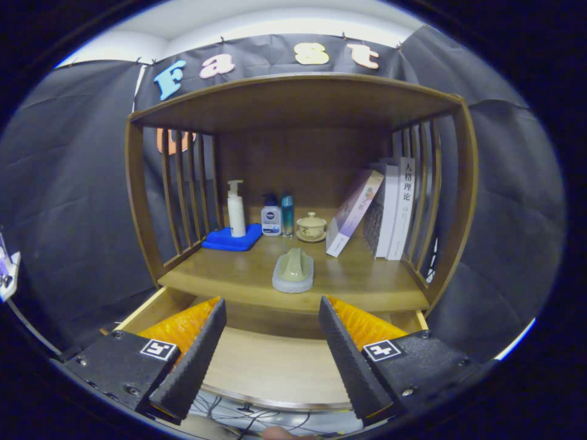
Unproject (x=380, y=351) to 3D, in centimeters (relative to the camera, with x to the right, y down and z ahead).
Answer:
(4.1, 6.7, 6.1)

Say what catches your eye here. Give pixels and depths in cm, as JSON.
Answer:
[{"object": "cabinet", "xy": [302, 104], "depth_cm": 30.2}, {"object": "white pump bottle", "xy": [236, 209], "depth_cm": 53.2}, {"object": "pulled-out drawer", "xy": [271, 366], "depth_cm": 24.7}, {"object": "bright blue cloth", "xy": [232, 240], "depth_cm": 49.8}, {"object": "white-and-dark-blue bottle", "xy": [271, 220], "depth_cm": 57.5}, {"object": "brush", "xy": [293, 272], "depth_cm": 32.4}]

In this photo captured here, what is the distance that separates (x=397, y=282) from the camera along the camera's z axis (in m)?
0.331

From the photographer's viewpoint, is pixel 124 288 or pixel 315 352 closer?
pixel 315 352

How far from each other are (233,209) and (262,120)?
0.288m

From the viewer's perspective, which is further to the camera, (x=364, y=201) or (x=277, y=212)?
(x=277, y=212)

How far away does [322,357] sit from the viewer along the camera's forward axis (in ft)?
0.878

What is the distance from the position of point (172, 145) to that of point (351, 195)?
3.093 feet

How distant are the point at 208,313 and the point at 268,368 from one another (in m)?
0.263

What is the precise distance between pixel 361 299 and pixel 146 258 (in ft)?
1.341

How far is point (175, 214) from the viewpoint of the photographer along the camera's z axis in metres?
0.396

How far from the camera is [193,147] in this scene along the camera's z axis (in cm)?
46.7

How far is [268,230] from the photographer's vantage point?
1.925 feet

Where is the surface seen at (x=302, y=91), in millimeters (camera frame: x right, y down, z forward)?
(19, -228, 242)

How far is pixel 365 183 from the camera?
0.398 m

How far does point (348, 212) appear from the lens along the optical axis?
1.440ft

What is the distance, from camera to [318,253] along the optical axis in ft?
1.555
